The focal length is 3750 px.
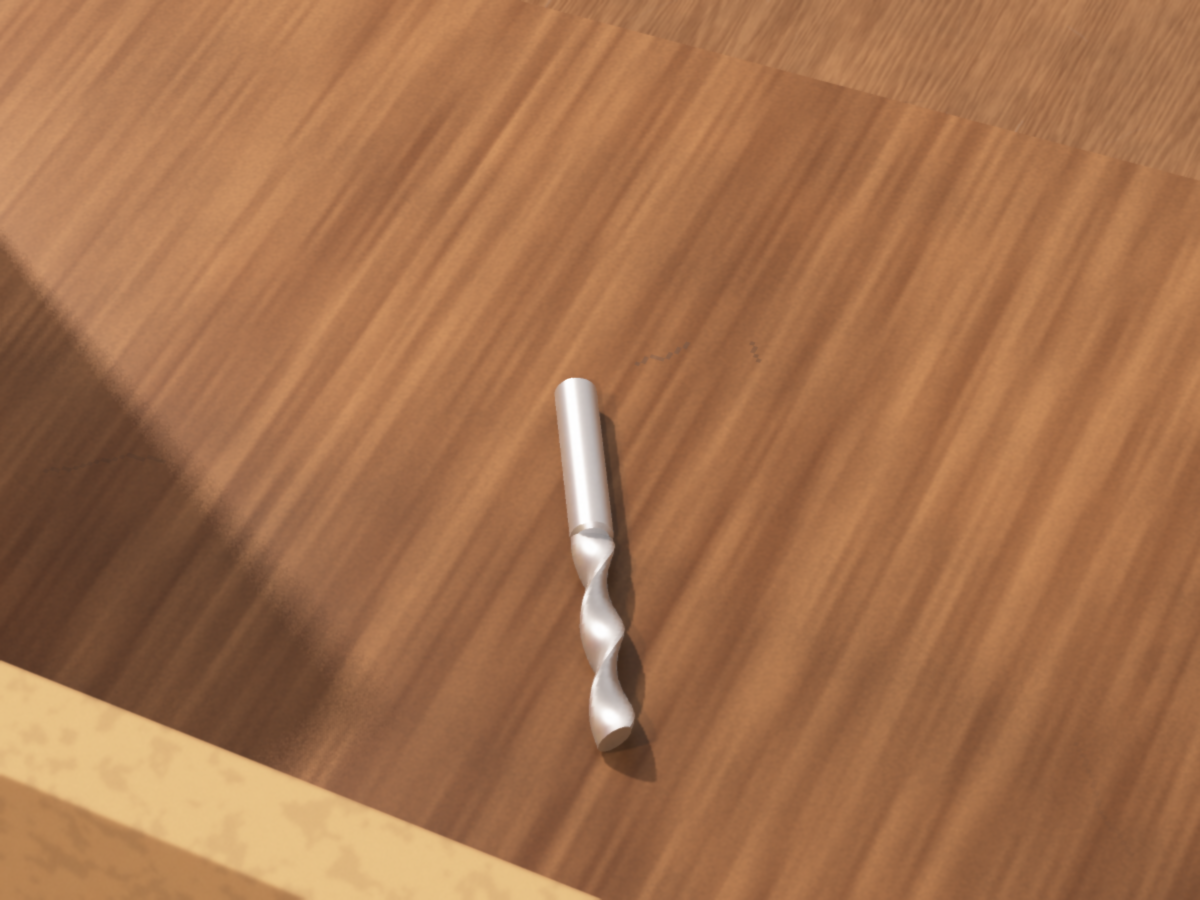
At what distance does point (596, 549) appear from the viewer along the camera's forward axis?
538mm

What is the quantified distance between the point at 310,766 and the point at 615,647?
0.149ft

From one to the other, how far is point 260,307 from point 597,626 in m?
0.088

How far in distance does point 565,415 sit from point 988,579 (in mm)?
68

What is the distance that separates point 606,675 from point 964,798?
52mm

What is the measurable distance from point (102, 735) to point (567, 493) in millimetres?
310

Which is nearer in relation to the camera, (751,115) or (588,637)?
(588,637)

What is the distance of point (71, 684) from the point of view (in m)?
0.529

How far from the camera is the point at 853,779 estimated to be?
514 millimetres

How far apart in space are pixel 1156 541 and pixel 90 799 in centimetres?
32.8

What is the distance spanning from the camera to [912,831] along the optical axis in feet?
1.665

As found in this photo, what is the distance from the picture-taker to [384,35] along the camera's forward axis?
0.626 metres

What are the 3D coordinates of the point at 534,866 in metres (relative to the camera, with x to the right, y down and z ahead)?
(-0.009, 0.056, 0.505)

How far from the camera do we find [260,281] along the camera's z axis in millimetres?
585

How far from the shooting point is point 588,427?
0.553 m

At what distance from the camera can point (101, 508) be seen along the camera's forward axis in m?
0.553

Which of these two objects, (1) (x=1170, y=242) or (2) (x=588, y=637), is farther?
(1) (x=1170, y=242)

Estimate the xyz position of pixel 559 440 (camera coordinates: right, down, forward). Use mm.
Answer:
(-6, -1, 555)

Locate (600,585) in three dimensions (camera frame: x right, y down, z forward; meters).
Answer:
(0.000, 0.019, 0.532)

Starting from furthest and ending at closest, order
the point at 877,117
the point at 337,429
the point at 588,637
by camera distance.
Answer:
1. the point at 877,117
2. the point at 337,429
3. the point at 588,637

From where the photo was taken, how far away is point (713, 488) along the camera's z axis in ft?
1.812

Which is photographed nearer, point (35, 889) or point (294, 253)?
point (35, 889)

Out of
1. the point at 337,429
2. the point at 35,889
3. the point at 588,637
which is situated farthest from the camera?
the point at 337,429
